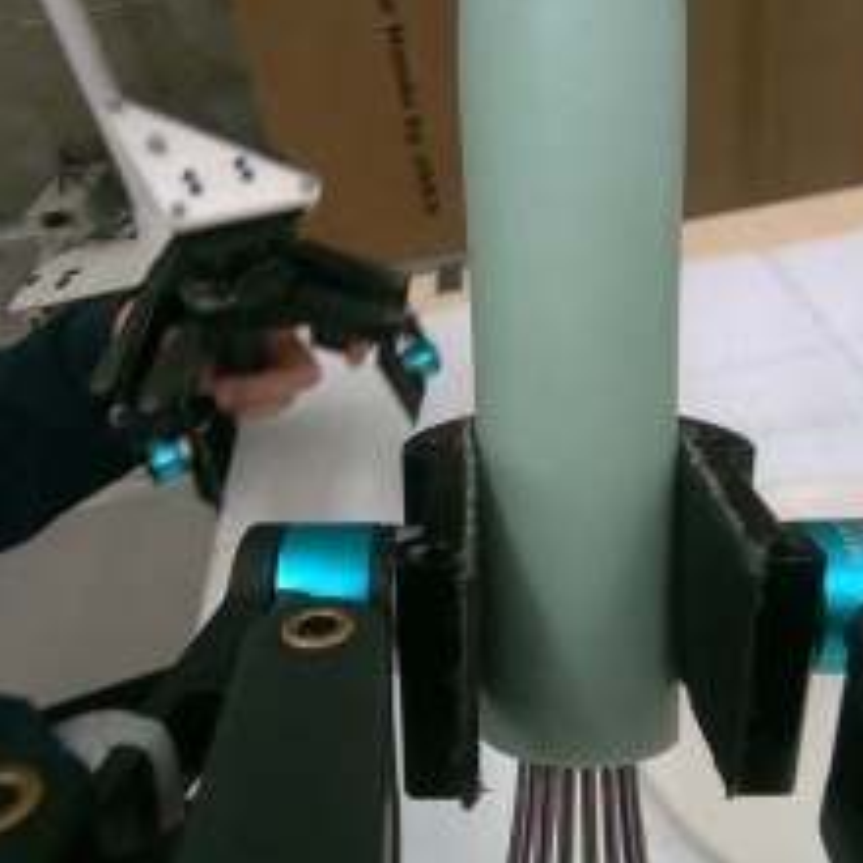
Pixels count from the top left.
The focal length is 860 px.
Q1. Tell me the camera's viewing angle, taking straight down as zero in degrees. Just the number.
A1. 55

